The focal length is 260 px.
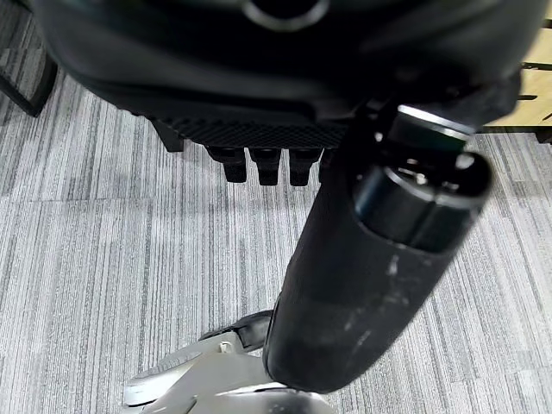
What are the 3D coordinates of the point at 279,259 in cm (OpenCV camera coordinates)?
(-2.3, 9.9, 62.1)

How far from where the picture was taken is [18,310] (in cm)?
52.7

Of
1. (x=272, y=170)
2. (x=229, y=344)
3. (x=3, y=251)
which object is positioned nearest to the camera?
(x=272, y=170)

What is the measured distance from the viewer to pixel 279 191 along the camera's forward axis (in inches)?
26.49

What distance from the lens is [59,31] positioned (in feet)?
0.142

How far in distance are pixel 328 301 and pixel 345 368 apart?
26 millimetres

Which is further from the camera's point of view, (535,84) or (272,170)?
(535,84)

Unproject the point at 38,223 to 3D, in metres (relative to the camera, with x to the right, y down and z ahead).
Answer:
(-0.562, 0.014, 0.581)

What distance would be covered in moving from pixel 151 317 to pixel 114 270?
0.134 metres

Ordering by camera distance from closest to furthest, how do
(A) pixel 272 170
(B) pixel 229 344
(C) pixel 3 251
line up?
(A) pixel 272 170
(B) pixel 229 344
(C) pixel 3 251

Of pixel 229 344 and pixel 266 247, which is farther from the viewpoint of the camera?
pixel 266 247

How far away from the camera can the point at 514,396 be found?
0.589 m

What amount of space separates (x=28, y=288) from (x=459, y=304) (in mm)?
967

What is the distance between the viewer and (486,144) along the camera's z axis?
31.91 inches

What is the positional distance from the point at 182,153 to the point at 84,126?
0.254 metres

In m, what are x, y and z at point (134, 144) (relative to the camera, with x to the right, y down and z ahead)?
(-0.394, -0.185, 0.663)

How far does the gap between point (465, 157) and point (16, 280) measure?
796mm

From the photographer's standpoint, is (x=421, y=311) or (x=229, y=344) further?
(x=421, y=311)

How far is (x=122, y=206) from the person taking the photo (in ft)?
2.015

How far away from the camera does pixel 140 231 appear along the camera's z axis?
602mm

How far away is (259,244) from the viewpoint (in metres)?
0.626

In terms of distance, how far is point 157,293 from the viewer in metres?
0.567

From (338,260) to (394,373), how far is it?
648mm
